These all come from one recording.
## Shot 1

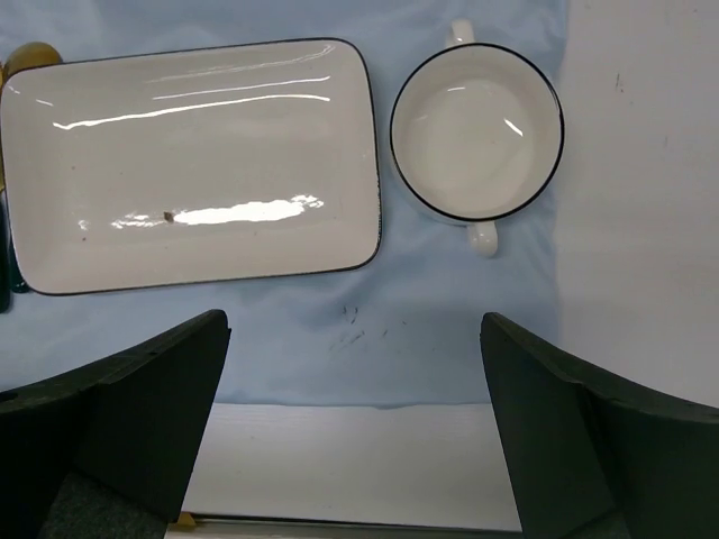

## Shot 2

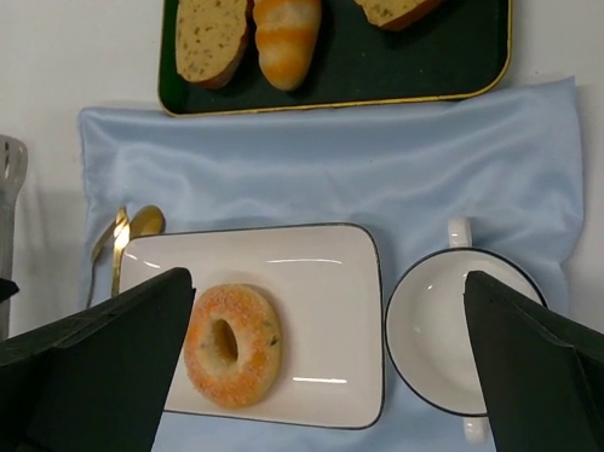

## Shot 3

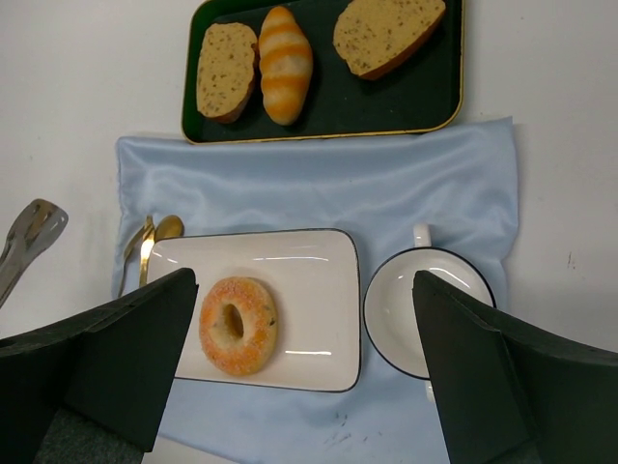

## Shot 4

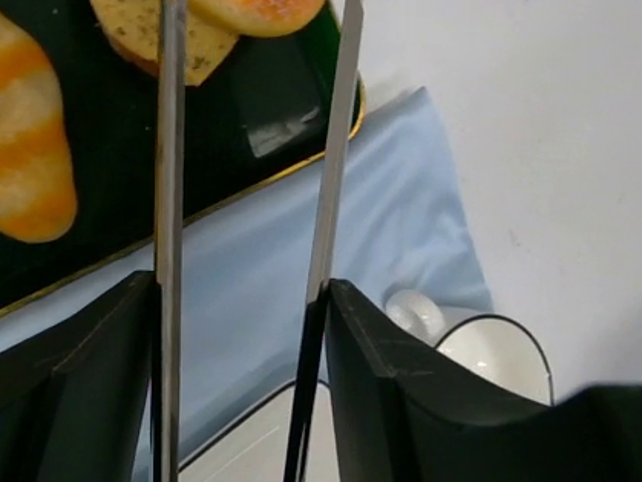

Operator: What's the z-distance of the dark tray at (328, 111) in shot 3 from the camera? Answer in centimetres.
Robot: approx. 40.4 centimeters
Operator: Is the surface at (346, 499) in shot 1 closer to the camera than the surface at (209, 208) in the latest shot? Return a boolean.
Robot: false
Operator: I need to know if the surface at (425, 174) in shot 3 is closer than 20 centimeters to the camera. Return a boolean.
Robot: false
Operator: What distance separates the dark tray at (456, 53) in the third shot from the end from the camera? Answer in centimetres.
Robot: approx. 35.1 centimeters
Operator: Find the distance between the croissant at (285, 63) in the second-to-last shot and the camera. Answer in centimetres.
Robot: approx. 38.9 centimeters
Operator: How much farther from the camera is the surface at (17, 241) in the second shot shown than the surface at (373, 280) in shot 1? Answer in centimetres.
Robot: 24.6 centimeters
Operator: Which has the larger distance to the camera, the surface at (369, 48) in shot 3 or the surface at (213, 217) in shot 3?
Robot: the surface at (213, 217) in shot 3
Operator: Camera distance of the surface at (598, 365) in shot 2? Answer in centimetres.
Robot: approx. 7.0 centimeters
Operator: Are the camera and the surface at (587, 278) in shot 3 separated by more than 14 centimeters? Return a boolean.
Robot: true
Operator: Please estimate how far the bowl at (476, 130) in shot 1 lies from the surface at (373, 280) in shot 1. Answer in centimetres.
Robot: approx. 12.5 centimeters
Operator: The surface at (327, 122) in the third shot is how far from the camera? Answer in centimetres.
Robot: approx. 40.4 centimeters
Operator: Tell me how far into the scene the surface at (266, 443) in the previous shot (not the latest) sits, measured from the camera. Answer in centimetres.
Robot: approx. 39.1 centimeters
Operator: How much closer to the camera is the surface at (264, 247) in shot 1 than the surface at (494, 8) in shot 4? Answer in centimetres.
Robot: 11.1 centimeters
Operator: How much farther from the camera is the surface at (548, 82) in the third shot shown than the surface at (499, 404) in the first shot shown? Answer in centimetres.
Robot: 20.8 centimeters
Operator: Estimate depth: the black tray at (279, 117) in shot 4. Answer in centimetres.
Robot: approx. 32.3 centimeters
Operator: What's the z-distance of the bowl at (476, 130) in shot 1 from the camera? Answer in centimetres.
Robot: approx. 29.8 centimeters
